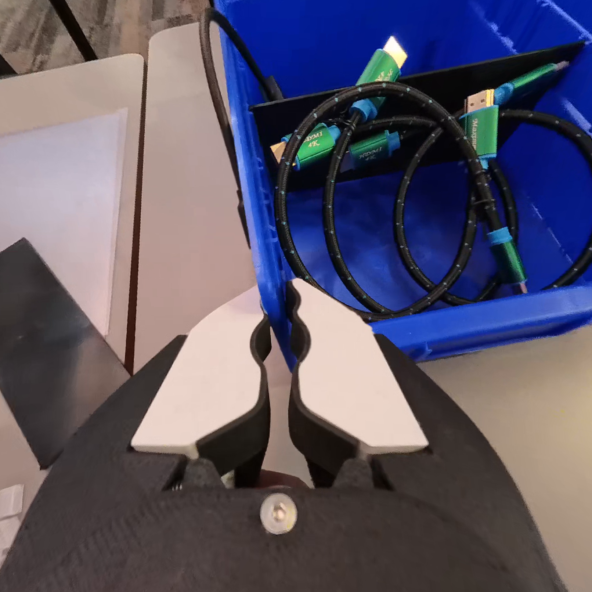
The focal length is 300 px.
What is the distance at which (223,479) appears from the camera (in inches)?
5.77

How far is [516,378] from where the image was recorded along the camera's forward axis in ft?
0.58

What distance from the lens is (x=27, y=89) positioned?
1.206ft

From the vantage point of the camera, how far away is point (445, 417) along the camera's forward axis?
0.07m

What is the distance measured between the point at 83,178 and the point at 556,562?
437mm

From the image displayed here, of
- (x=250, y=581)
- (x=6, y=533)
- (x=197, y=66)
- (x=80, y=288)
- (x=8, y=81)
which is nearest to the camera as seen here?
(x=250, y=581)

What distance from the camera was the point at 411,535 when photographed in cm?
4.6

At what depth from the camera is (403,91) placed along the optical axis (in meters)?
0.16

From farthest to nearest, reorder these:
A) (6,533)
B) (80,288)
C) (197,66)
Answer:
(197,66)
(80,288)
(6,533)

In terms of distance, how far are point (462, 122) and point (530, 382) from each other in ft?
0.51

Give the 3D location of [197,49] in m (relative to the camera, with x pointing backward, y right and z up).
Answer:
(-0.363, -0.120, 0.294)

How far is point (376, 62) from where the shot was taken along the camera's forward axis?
0.560 feet

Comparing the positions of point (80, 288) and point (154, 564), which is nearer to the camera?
point (154, 564)

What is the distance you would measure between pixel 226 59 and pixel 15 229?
0.837ft

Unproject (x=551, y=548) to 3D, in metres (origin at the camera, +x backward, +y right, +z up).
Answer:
(-0.142, 0.121, -0.120)

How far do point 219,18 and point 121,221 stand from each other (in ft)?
0.57

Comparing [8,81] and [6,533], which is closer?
[6,533]

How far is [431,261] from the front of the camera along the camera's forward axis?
213mm

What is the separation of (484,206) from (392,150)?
0.07m

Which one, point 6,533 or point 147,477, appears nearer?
point 147,477

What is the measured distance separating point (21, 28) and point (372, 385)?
3207mm

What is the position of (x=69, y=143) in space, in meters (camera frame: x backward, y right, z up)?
(-0.314, -0.245, 0.164)

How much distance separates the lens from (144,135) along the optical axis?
314 mm
